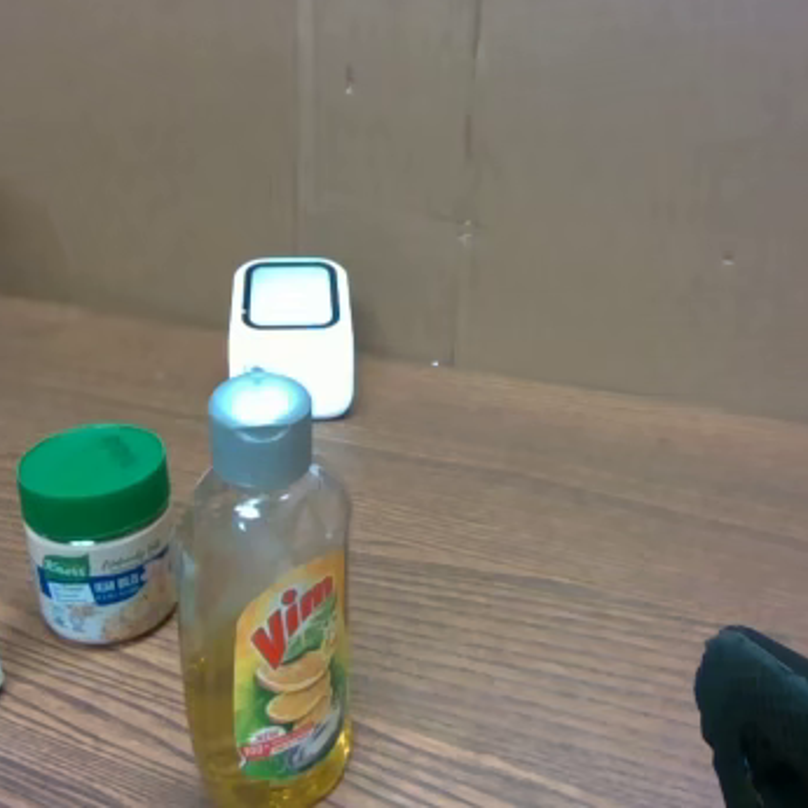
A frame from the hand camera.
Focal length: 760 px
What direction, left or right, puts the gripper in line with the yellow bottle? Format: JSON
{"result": "left"}
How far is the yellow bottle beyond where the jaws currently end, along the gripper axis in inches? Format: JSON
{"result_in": 4.6}
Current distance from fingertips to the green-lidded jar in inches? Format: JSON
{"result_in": 10.2}
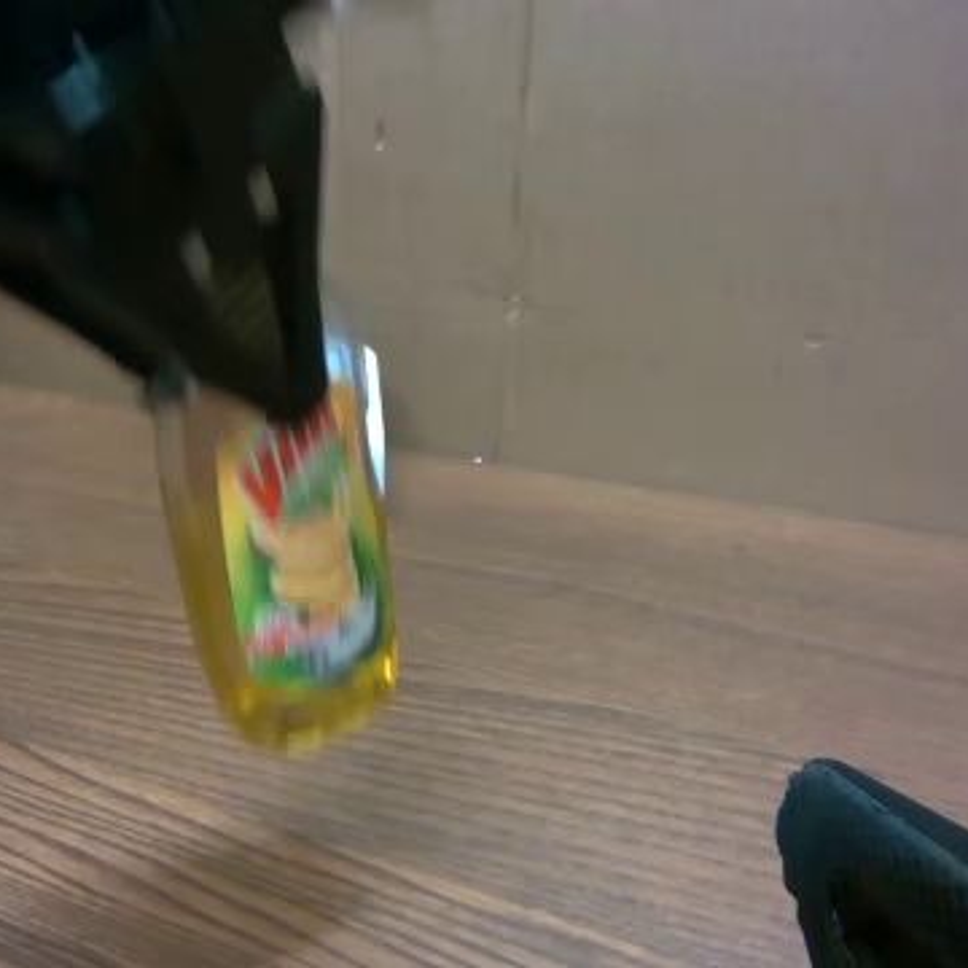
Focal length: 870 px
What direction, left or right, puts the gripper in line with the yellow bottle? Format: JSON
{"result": "left"}
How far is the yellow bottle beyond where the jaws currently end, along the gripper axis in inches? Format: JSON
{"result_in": 5.3}
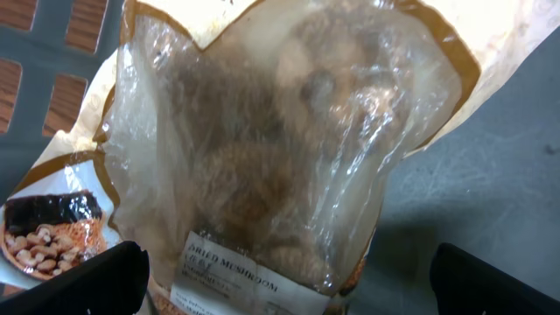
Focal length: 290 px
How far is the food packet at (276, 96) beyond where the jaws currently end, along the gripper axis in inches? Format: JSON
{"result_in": 0.7}
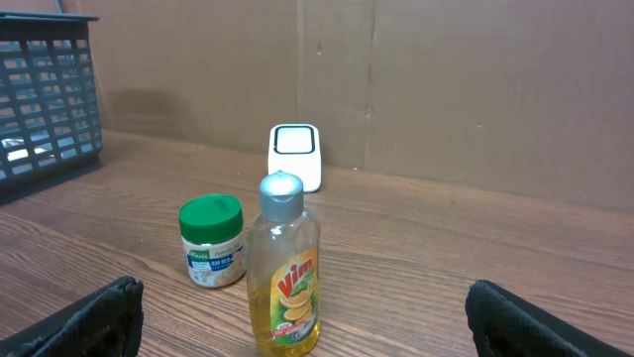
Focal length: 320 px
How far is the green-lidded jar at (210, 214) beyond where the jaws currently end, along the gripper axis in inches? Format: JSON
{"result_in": 8.5}
